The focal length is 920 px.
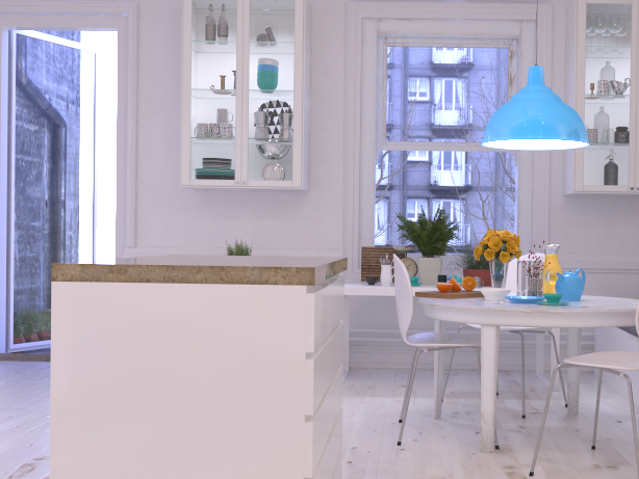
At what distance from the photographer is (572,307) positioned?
392 centimetres

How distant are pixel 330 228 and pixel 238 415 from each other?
4301 mm

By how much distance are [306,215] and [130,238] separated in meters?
1.26

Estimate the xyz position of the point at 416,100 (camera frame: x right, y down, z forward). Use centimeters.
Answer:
(70, -101, 665)

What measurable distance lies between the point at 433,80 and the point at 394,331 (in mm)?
1835

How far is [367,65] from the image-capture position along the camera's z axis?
657cm

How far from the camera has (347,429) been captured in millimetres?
4389

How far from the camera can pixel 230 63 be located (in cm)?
624

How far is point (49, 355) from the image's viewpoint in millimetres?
6763

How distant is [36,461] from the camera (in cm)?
379

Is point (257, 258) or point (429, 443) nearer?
point (257, 258)

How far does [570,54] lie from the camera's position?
243 inches

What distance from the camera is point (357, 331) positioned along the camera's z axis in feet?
21.3

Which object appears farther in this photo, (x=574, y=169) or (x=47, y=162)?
(x=47, y=162)

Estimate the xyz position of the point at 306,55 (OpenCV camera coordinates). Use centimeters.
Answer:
(-8, -125, 630)

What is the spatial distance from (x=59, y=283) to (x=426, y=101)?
466 centimetres

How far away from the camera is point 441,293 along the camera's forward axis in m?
4.41

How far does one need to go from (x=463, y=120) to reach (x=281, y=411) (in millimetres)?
4654

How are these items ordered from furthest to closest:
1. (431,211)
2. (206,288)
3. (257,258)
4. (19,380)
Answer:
(431,211)
(19,380)
(257,258)
(206,288)

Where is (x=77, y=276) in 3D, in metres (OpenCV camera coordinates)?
(-0.60, 0.09, 2.35)

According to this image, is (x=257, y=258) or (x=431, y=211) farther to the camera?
(x=431, y=211)

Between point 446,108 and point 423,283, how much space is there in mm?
1435

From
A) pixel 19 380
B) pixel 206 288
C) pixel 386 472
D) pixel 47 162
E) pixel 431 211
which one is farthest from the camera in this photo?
pixel 431 211
